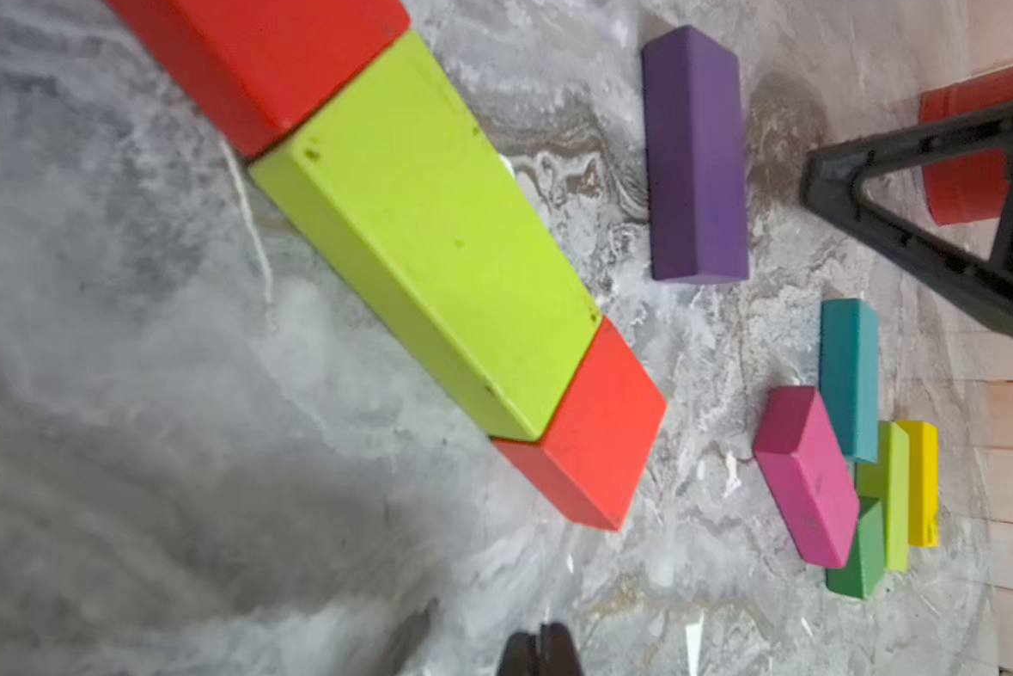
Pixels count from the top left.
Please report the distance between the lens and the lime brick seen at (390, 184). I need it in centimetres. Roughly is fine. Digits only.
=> 8
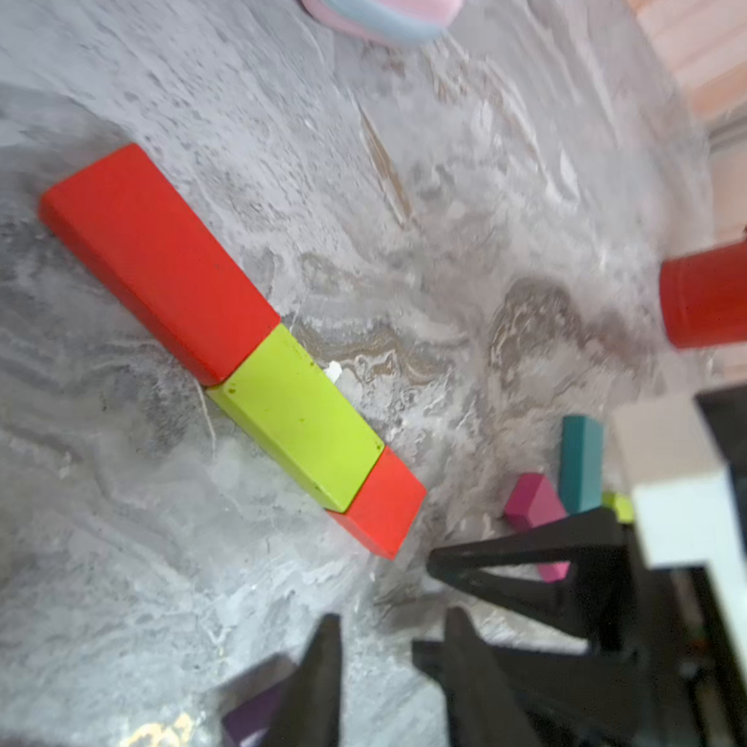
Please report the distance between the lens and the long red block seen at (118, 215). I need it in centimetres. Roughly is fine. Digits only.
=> 11
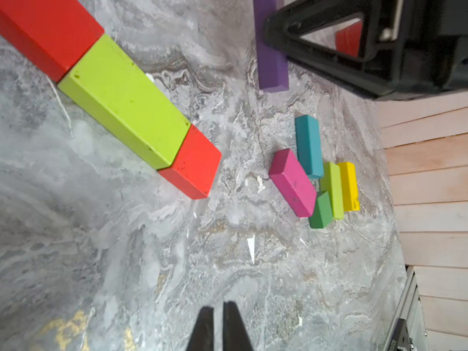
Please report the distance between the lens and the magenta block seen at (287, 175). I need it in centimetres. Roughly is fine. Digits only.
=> 22
